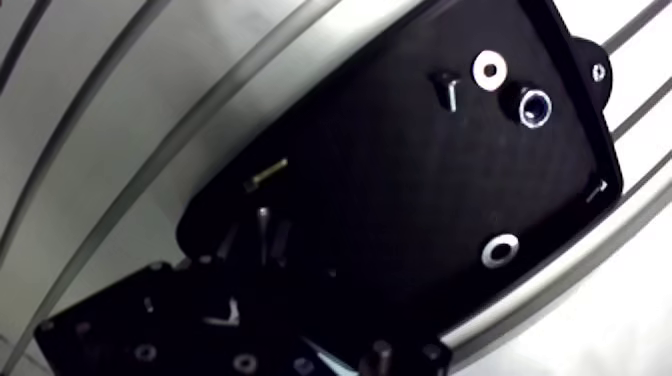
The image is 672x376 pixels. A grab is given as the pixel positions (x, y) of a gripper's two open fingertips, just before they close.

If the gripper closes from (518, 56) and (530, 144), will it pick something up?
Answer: Yes

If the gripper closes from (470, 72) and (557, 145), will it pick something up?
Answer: Yes

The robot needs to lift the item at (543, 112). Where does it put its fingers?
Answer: [[504, 141], [541, 63]]

